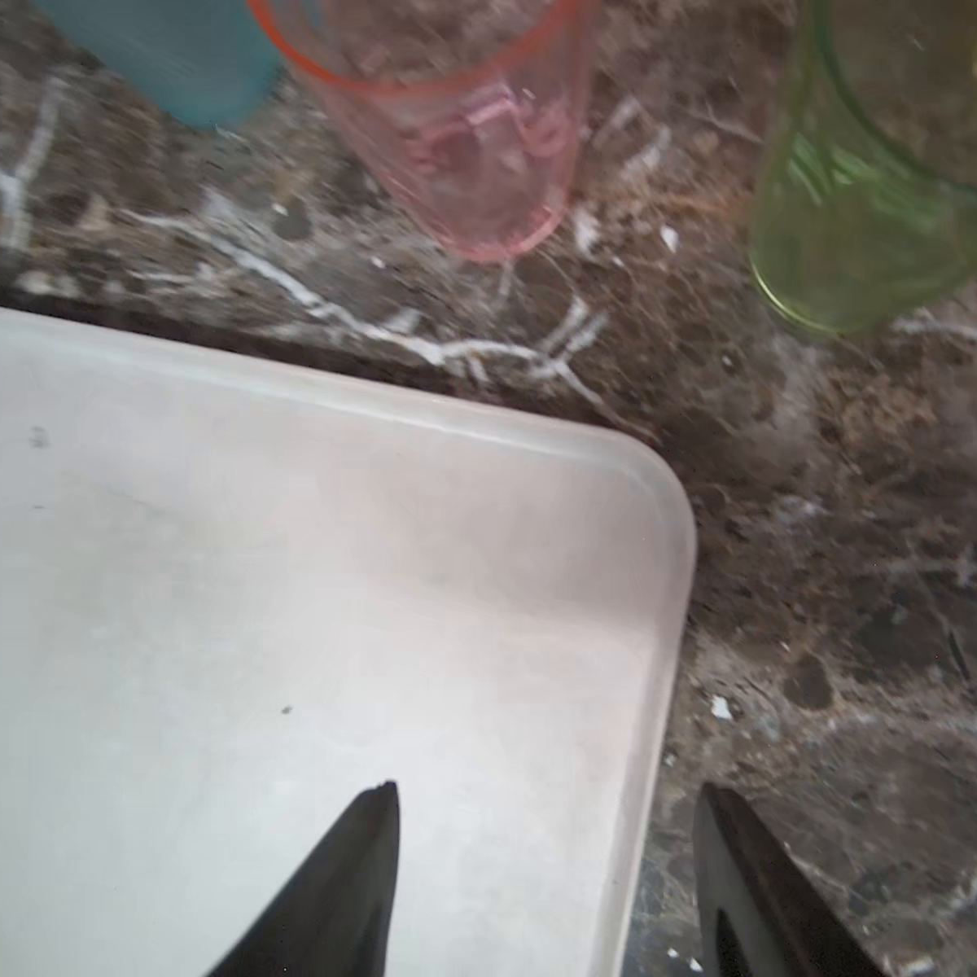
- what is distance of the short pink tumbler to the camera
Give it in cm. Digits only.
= 12
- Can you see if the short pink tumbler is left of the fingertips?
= Yes.
